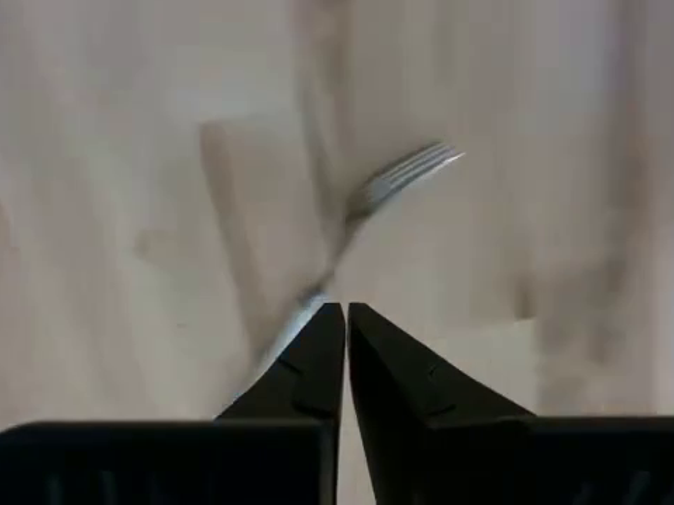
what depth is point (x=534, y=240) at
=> Somewhere near 20.3 centimetres.
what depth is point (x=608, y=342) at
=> Somewhere near 22.2 centimetres.
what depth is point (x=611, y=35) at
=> Somewhere near 17.9 centimetres.
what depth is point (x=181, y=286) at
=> Somewhere near 19.8 centimetres.
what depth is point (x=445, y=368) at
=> Somewhere near 7.4 centimetres.
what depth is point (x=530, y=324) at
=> Somewhere near 21.6 centimetres.
